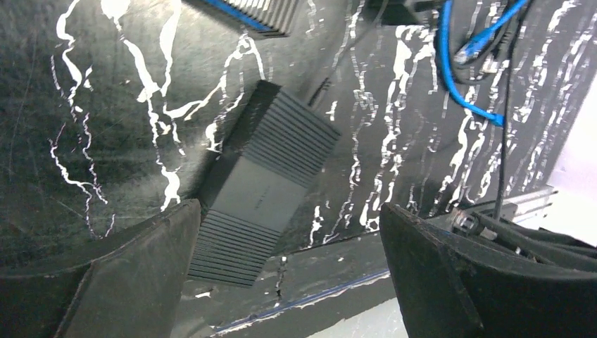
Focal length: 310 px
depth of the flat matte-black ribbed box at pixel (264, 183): 207 mm.
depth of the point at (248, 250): 221 mm.
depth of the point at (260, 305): 289 mm.
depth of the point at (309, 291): 321 mm.
